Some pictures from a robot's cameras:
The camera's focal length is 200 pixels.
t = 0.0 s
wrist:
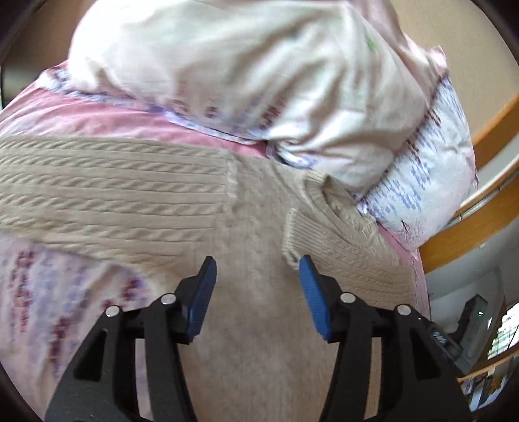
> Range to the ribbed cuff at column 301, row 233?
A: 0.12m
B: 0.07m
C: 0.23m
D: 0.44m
C
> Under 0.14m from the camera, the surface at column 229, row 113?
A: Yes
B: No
B
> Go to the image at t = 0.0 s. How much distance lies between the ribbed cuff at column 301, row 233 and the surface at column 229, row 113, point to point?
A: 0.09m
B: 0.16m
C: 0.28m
B
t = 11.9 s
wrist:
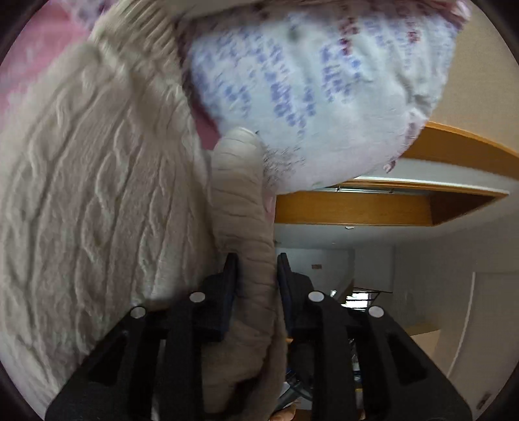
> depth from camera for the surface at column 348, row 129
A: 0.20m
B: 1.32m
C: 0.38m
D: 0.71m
A
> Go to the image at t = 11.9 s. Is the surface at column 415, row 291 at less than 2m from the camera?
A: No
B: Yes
A
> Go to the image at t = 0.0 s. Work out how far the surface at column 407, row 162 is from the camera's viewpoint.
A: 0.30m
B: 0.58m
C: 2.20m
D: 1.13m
A
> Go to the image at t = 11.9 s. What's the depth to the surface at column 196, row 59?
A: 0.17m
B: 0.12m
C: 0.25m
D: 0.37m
B
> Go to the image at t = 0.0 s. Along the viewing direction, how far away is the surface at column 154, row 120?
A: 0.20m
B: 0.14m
A
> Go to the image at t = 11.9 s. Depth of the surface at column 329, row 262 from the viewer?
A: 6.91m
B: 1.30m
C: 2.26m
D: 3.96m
D
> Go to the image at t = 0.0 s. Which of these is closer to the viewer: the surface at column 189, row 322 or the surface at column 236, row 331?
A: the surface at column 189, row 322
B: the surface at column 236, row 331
A
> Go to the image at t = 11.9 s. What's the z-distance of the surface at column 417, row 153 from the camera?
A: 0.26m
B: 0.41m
B
